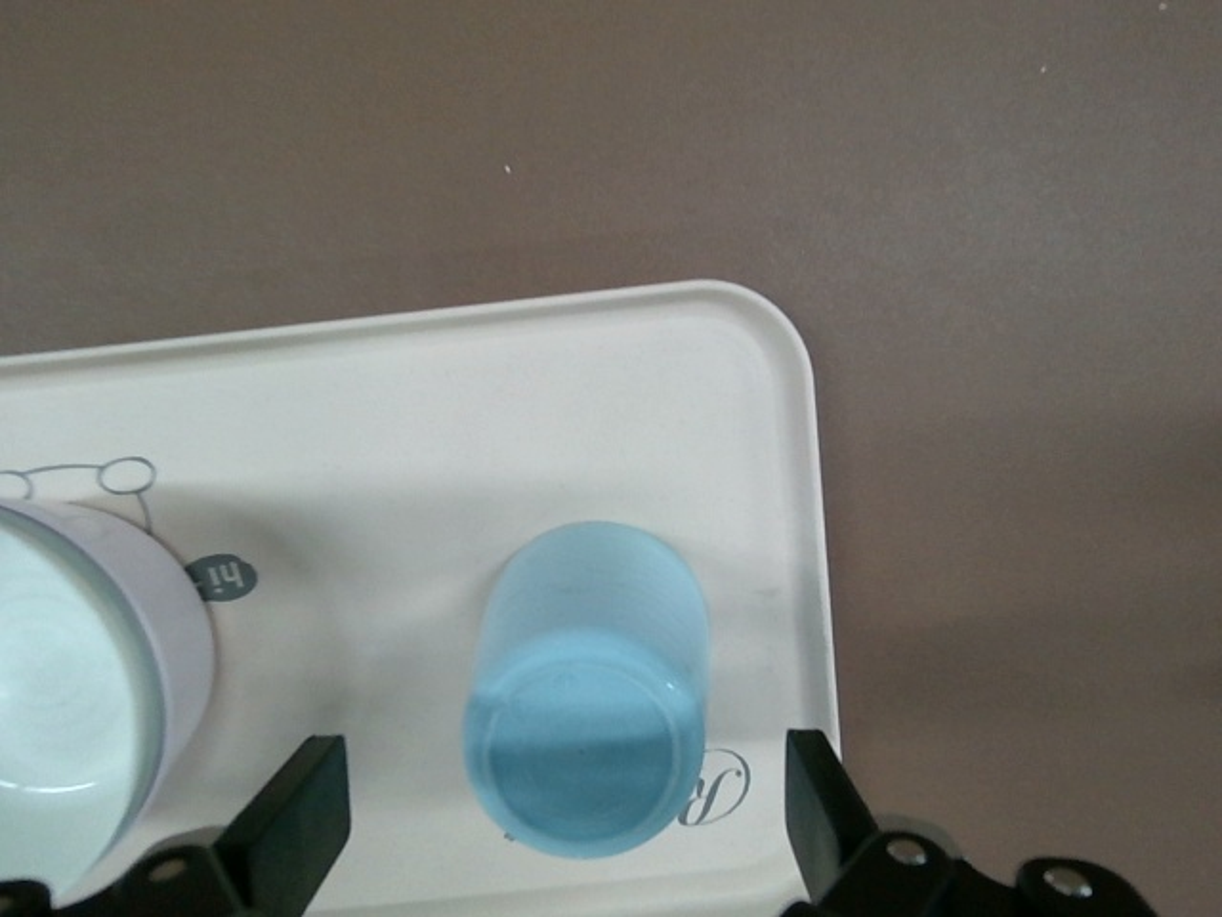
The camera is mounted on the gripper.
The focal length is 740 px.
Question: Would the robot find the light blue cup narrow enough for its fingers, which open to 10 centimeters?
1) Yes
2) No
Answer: 1)

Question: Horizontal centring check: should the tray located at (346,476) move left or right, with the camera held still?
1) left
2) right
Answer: 2)

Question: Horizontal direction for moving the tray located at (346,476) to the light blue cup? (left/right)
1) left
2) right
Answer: 2)

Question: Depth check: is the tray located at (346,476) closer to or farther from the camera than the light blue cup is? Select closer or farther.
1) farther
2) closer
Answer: 1)

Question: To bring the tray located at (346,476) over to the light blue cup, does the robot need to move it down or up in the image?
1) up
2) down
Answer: 2)

